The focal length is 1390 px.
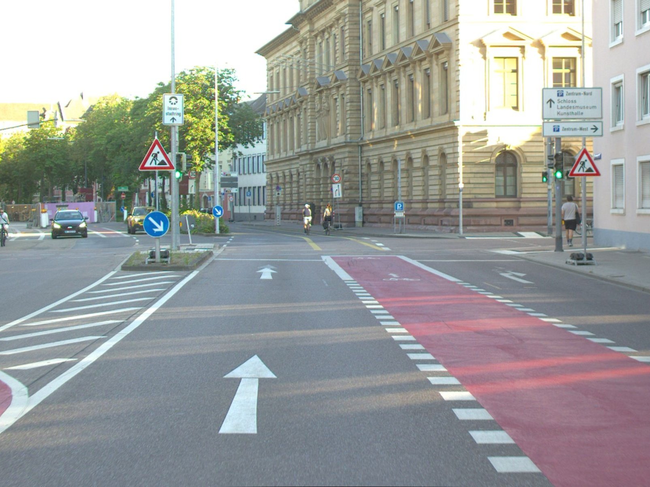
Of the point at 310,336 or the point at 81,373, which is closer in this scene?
the point at 81,373

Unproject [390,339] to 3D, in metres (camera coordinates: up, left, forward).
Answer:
(-1.05, -0.73, 15.41)

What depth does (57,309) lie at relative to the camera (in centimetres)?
1959

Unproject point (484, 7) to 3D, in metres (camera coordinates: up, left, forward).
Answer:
(12.19, -8.27, 72.18)

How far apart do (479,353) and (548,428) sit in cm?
455

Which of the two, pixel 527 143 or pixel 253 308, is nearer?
pixel 253 308

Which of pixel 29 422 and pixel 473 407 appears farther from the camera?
pixel 473 407

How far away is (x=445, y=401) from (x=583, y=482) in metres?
3.23

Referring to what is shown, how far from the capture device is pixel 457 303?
2080cm

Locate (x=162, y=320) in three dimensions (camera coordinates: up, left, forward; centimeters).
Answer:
(-95, 201, 1719)

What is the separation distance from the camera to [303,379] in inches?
467

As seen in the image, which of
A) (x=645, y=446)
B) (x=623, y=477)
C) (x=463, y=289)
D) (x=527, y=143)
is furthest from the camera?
(x=527, y=143)

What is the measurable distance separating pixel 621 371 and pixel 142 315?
7.18m

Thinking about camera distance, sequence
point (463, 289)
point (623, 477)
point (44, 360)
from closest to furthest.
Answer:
1. point (623, 477)
2. point (44, 360)
3. point (463, 289)

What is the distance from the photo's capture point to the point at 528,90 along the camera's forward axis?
73.3 meters

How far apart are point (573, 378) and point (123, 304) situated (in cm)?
952

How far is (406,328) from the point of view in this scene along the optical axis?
16802 mm

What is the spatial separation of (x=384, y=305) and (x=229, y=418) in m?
10.6

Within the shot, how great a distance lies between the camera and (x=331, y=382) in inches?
458

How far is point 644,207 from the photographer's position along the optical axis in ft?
140

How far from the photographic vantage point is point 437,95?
79.2m

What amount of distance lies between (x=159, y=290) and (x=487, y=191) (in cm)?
5086

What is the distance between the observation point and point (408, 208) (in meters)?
74.3
